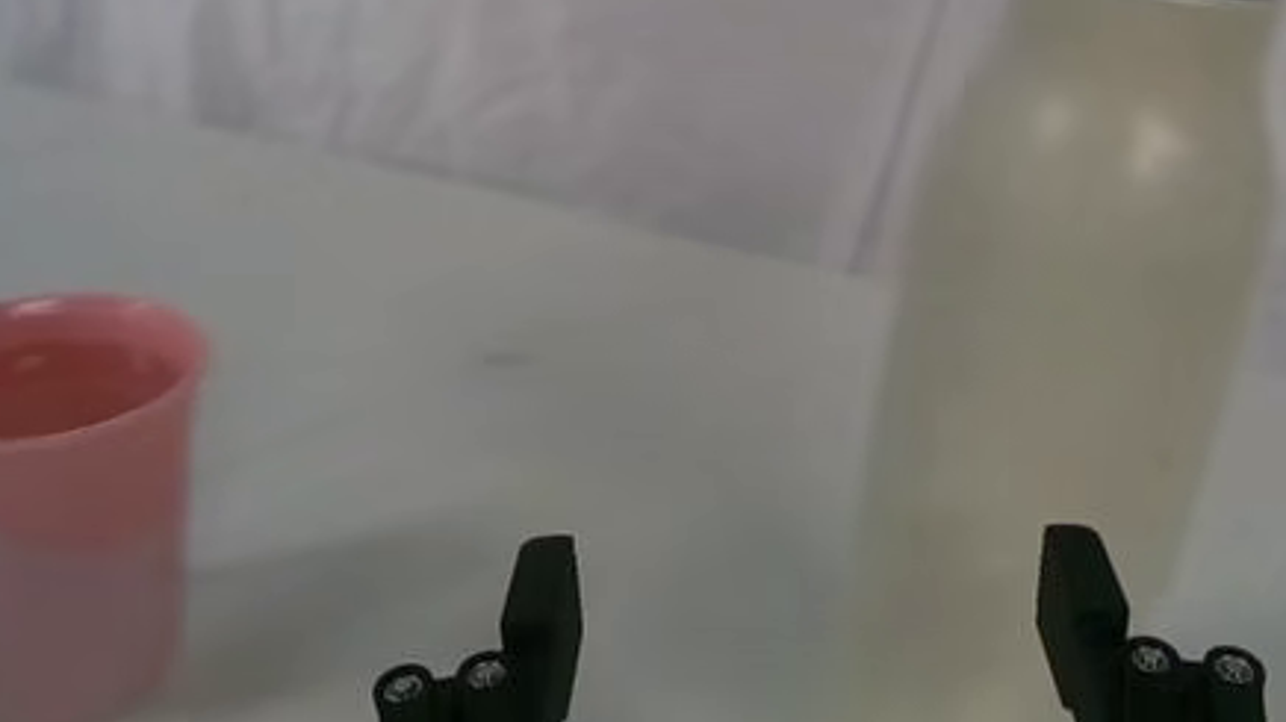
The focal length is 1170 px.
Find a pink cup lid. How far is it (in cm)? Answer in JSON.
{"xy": [36, 505], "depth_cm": 23.8}
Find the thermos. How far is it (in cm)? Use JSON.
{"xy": [1081, 355], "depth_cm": 20.3}
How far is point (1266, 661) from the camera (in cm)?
34.6
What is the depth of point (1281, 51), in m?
0.564
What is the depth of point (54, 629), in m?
0.253
